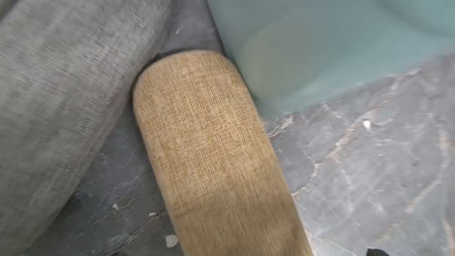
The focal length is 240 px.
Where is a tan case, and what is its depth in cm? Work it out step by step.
Position in the image: (220, 170)
Endpoints: (174, 228), (287, 185)
Apparent size = sqrt((287 - 174)^2 + (228 - 185)^2) = 121 px
Real size ≈ 6.0 cm
Depth = focal length * real size / apparent size = 240 * 6.0 / 121 = 11.9 cm
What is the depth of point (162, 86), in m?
0.121
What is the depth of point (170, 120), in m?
0.118
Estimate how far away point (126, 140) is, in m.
0.144
